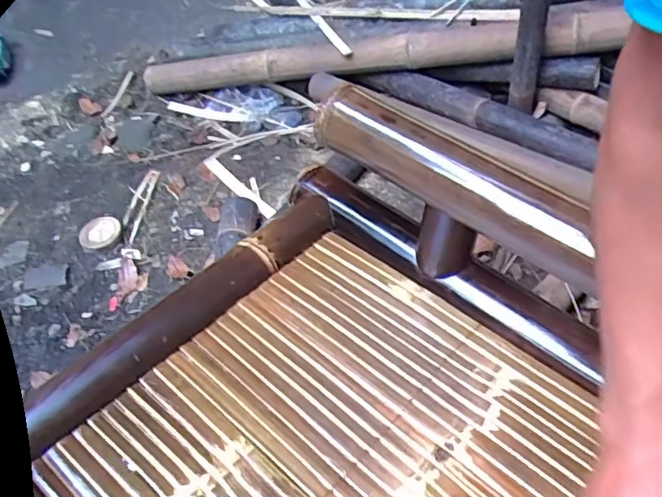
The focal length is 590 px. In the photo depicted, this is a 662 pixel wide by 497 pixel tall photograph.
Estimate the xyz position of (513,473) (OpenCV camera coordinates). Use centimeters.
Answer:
(17.7, 21.8, 57.0)

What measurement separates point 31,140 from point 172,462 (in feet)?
3.984

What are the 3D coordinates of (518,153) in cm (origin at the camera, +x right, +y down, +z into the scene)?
(36.3, -18.4, 114.2)

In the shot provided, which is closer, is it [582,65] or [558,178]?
[558,178]

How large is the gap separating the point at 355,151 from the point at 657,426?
0.399 m

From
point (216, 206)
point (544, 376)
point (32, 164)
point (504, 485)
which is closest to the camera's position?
point (504, 485)

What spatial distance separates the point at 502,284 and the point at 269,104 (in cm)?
105.7

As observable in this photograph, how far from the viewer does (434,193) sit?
0.611 m

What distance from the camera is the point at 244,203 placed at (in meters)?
1.197

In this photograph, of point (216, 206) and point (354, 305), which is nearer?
point (354, 305)

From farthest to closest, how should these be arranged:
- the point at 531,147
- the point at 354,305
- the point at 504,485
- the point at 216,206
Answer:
the point at 216,206 > the point at 531,147 > the point at 354,305 > the point at 504,485

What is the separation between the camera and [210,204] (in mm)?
1304

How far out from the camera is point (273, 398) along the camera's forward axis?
61.9 cm

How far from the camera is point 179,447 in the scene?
58.1 centimetres

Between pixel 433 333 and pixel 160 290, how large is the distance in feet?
2.211

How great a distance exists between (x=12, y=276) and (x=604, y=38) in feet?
4.346

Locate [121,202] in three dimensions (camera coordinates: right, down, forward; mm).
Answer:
(-470, -103, 1323)

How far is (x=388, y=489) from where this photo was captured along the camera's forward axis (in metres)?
0.559

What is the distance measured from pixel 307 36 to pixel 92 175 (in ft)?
2.073

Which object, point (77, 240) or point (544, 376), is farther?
point (77, 240)

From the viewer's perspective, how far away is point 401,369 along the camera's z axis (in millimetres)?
657

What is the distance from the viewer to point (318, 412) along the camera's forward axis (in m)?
0.612

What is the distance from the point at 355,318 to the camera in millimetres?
699
